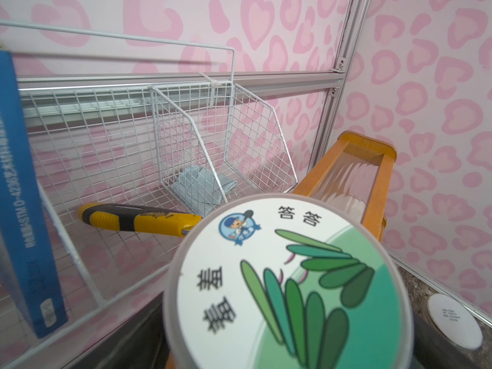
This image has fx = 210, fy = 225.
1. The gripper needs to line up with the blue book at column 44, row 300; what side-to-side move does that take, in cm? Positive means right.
-15.2
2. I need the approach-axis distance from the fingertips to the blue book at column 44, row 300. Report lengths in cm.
2.6
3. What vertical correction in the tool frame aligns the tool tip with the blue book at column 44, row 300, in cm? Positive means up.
-3.7
